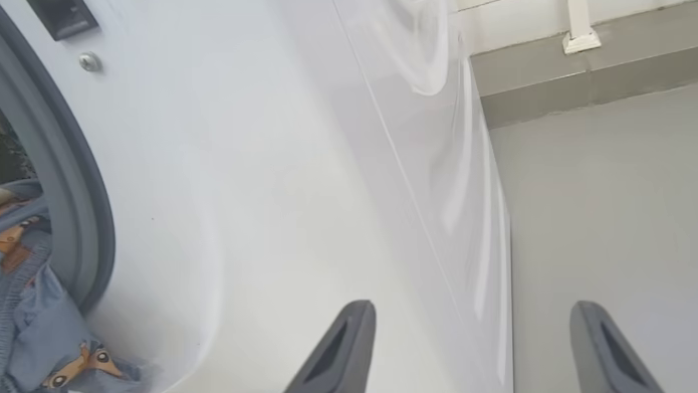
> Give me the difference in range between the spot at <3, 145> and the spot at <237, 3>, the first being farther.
42.2 centimeters
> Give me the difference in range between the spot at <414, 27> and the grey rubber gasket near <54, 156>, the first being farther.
7.1 centimeters
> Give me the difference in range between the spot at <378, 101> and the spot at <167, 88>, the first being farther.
3.4 centimeters
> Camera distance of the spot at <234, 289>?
27.5 centimeters
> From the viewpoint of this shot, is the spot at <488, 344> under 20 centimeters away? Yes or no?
No
